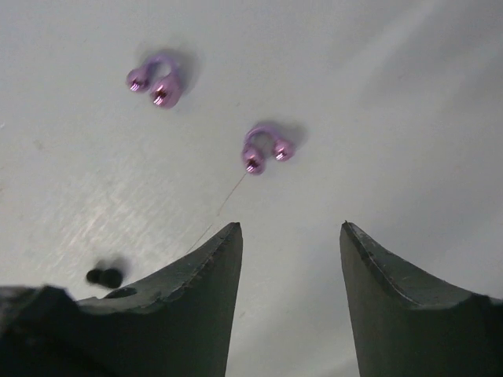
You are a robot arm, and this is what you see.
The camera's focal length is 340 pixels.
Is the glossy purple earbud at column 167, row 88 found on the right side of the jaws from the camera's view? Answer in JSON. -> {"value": false}
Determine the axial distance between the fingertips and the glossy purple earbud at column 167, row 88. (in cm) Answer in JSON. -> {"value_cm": 7}
